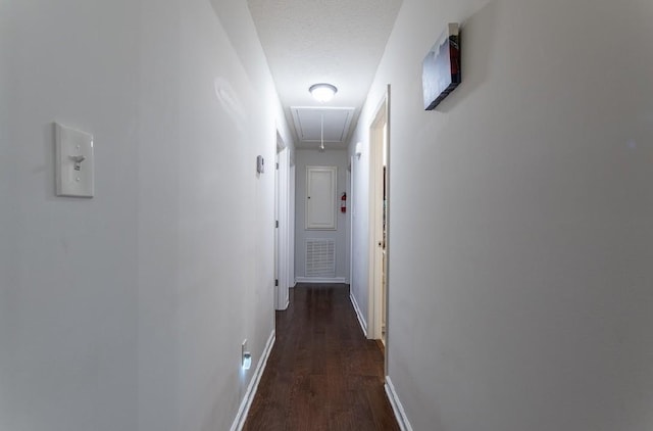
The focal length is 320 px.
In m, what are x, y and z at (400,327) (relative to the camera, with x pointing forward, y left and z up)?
(1.94, -0.45, -0.68)

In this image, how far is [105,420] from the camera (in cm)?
69

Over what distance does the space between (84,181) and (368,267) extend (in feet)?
9.14

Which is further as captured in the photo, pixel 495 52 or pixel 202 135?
pixel 202 135

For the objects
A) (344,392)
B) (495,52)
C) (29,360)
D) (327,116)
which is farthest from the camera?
(327,116)

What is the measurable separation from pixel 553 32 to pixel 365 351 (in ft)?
8.80

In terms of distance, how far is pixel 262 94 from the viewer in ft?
8.00

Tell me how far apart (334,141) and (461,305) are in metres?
4.27

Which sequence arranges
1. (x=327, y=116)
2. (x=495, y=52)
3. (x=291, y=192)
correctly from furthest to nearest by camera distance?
(x=291, y=192)
(x=327, y=116)
(x=495, y=52)

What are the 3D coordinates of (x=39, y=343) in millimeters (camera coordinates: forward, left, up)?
(523, 470, -209)

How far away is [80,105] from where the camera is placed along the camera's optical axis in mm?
608

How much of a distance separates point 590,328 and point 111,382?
0.98m

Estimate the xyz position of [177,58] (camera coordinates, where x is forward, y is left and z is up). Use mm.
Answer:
(1010, 472, 494)

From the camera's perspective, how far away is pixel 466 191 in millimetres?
1083

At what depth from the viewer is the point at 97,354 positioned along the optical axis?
662mm

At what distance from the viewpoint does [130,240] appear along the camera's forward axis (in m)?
0.77

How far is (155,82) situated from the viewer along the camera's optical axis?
0.88 m

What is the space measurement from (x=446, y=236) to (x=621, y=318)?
2.39ft

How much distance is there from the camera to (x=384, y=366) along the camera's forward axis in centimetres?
249

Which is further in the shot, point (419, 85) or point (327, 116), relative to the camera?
point (327, 116)

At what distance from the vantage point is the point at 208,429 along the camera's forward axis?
4.33 ft

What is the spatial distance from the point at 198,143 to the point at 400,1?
4.90 ft

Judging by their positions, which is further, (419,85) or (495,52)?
(419,85)
